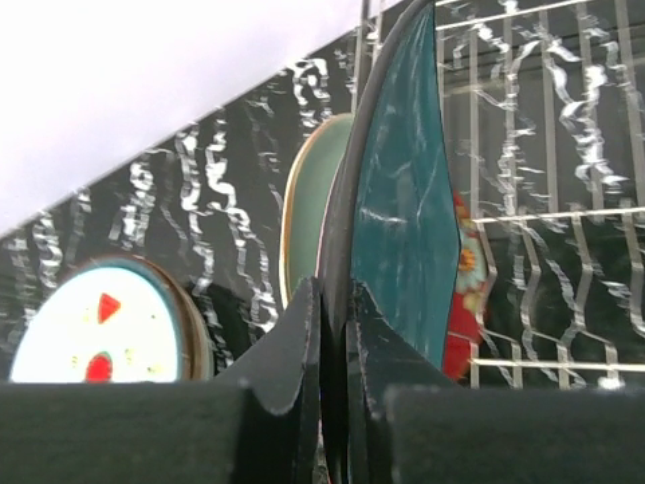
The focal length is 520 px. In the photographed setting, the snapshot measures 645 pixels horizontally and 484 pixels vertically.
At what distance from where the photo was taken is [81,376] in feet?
1.67

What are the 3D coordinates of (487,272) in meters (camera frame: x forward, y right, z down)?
(0.417, 0.133, 0.025)

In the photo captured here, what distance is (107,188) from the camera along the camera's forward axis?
0.66 m

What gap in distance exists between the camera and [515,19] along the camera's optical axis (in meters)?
0.47

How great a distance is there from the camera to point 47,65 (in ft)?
1.64

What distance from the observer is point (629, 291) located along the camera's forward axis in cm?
36.8

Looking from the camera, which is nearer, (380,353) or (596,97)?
(380,353)

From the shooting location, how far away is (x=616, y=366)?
354 mm

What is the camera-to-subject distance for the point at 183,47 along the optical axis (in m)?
0.52

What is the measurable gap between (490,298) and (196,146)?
0.37 m

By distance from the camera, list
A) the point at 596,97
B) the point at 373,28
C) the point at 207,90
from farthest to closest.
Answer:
the point at 207,90
the point at 373,28
the point at 596,97

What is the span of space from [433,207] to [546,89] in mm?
296

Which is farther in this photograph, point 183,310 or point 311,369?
point 183,310

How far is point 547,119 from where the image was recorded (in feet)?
1.41

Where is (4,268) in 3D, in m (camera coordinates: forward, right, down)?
(0.701, -0.415, 0.035)

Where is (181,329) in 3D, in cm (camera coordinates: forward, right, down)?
(45.9, -12.1, 7.5)

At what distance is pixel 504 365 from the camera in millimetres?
391

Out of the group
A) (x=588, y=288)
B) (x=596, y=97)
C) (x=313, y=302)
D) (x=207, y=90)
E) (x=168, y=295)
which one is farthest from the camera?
(x=207, y=90)

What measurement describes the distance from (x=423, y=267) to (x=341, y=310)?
0.09 meters

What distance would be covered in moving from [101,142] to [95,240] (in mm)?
117

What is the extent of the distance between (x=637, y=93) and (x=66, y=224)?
644mm

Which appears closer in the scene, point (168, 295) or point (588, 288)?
point (588, 288)

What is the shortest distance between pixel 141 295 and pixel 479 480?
495 millimetres
